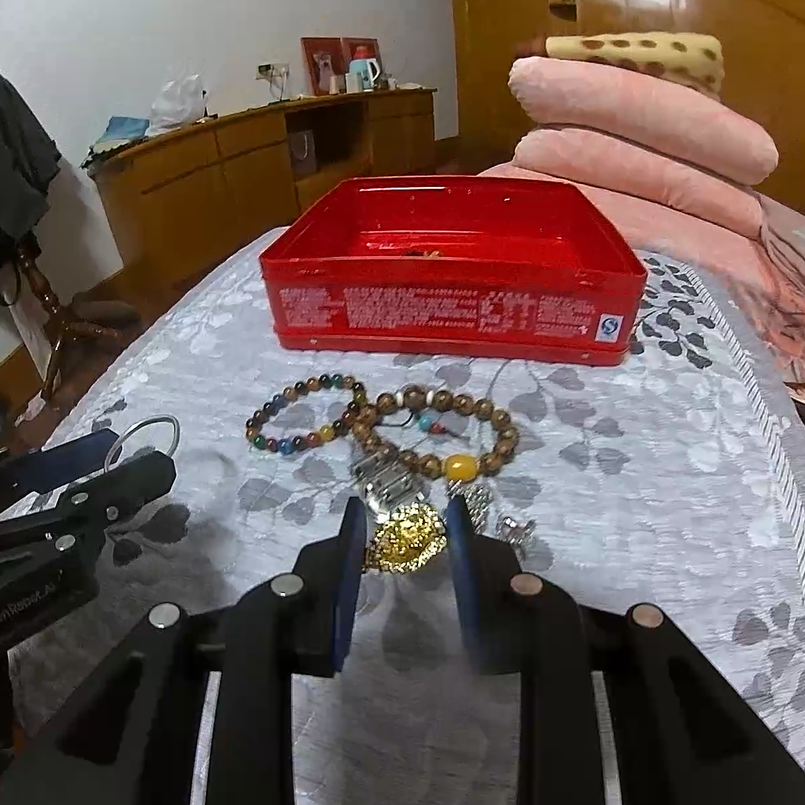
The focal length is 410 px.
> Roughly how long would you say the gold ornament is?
about 26mm
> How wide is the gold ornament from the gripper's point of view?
about 17mm
